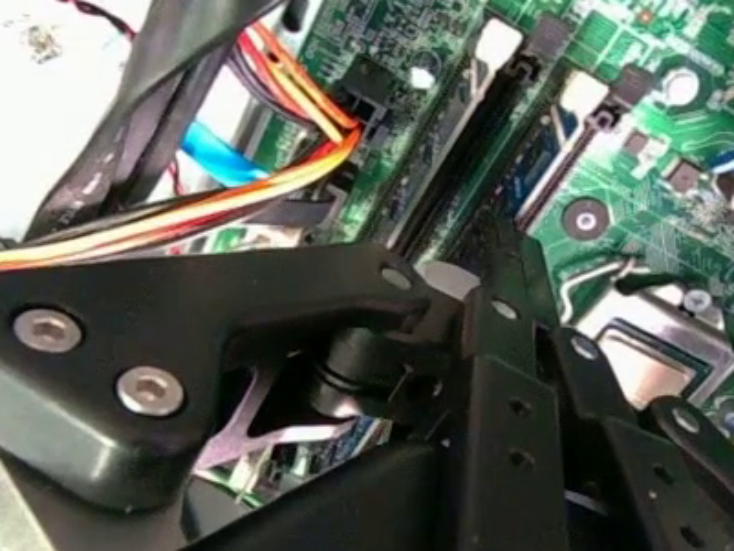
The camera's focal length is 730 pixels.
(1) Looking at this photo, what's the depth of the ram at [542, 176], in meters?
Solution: Depth: 0.157 meters.
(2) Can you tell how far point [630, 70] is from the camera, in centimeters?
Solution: The camera is 14.3 centimeters from point [630, 70].
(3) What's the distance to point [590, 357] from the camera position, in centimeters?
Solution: Estimated at 13.1 centimeters.
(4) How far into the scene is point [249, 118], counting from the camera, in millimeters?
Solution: Depth: 180 millimeters.
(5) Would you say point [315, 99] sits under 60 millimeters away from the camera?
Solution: Nope
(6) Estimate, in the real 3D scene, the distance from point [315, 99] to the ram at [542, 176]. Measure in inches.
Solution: They're about 2.1 inches apart.
